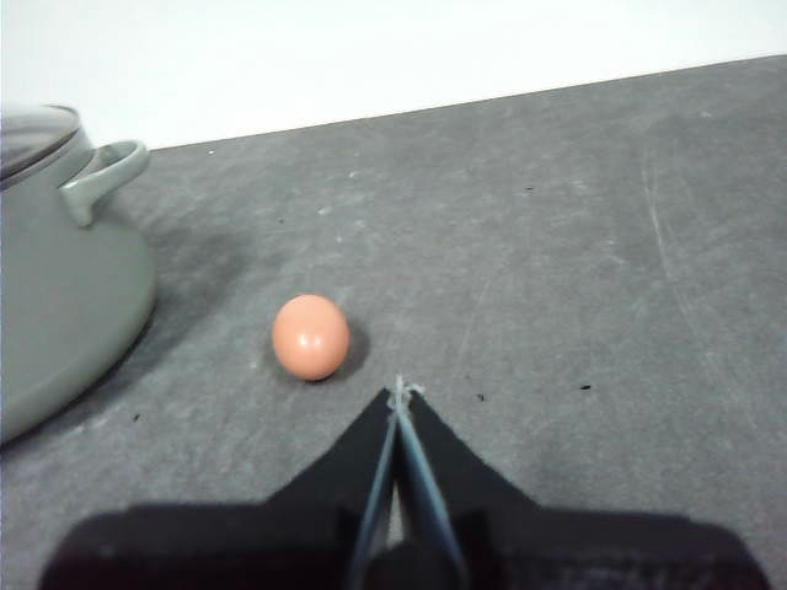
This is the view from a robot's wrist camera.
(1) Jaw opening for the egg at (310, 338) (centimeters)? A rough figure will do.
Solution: 4 cm
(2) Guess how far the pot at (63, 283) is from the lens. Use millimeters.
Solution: 298 mm
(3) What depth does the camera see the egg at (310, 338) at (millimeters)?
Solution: 296 mm
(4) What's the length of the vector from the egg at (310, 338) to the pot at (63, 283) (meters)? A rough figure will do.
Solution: 0.14 m
